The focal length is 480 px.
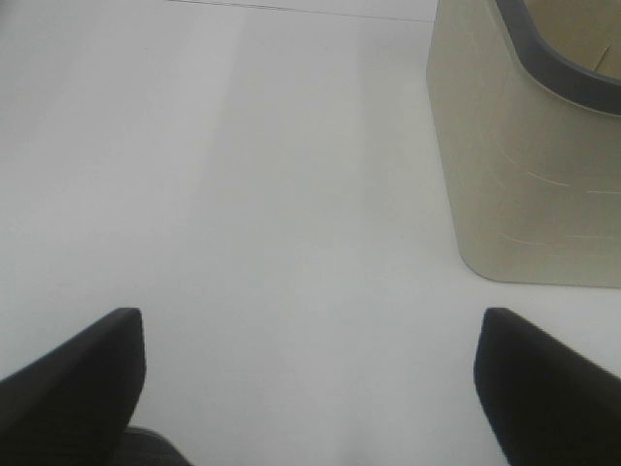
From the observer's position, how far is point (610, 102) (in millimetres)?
244

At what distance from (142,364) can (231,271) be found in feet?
0.93

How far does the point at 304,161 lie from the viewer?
1.587ft

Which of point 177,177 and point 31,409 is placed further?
point 177,177

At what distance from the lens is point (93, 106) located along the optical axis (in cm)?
53.4

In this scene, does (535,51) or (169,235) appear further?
(169,235)

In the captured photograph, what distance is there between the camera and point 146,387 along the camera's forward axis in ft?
1.12

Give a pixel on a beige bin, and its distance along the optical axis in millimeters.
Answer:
[514,165], 310 millimeters

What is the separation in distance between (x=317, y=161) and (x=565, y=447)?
41.1 centimetres

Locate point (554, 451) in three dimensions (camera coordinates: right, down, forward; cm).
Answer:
(4.5, 4.3, 9.0)

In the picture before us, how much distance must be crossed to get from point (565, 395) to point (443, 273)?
0.32 metres

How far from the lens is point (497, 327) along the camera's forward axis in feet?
0.36

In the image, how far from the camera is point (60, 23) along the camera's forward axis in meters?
0.64

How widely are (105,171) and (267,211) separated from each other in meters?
0.17

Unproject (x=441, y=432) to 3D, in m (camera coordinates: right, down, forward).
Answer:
(0.087, 0.143, 0.325)

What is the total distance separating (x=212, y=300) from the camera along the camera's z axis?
1.263 feet

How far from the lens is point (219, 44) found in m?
0.61

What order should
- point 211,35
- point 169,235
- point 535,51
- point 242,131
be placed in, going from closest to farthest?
1. point 535,51
2. point 169,235
3. point 242,131
4. point 211,35
